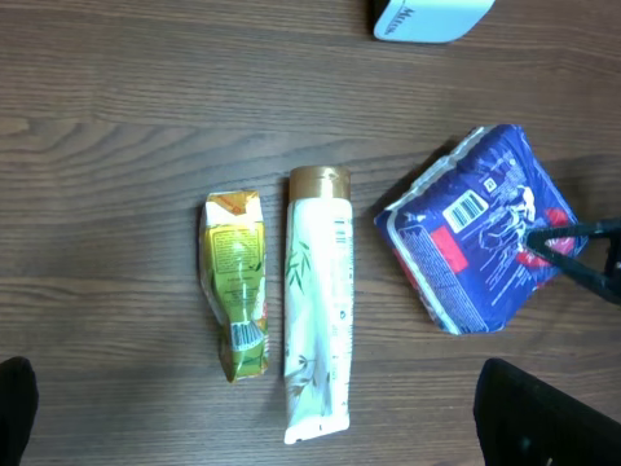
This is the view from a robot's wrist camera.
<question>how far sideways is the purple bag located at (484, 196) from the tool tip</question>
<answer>17.6 cm to the right.</answer>
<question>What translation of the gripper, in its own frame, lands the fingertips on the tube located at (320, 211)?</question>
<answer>The TCP reaches the tube located at (320, 211) after a tool-frame translation of 5.0 cm to the right, 4.9 cm down and 21.5 cm forward.</answer>
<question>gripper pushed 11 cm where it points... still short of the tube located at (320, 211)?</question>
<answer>Yes.</answer>
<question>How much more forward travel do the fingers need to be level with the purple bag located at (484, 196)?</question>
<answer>It's 22.6 cm.</answer>
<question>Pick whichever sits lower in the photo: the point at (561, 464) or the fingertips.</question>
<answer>In the photo, the point at (561, 464) appears lower than the fingertips.</answer>
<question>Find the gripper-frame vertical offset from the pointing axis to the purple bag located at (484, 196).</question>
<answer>In the gripper's own frame, the vertical correction needed to align with the purple bag located at (484, 196) is 4.1 cm down.</answer>
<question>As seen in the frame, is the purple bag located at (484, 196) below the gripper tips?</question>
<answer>No.</answer>
